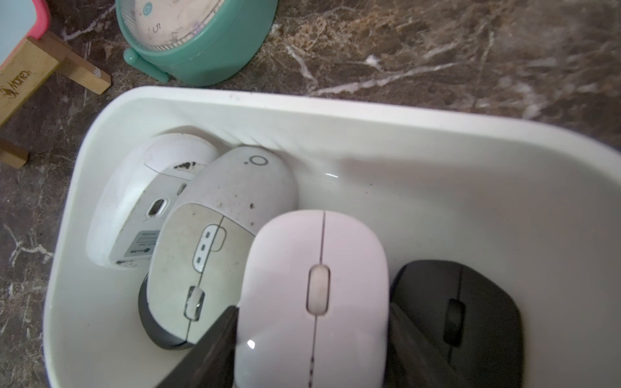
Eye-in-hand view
Question: left/right distance from the fingertips to the black mouse located at 460,309
Measure in cm. No need to be exact. Say it as you would aloud.
Answer: seven centimetres to the right

Question: How far does the storage box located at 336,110 sit from the gripper fingertips in cm? No need to be exact. Say it as you would aloud.
Answer: eight centimetres

Question: Does the end effector need a leftward or rightward shift to align with the beige mouse located at 215,242?
Answer: left

Question: Say the move that gets the fingers lined up with the white mouse located at 316,269. Measure in cm. No need to be exact. Say it as you would aloud.
Answer: zero centimetres to the right, then three centimetres up

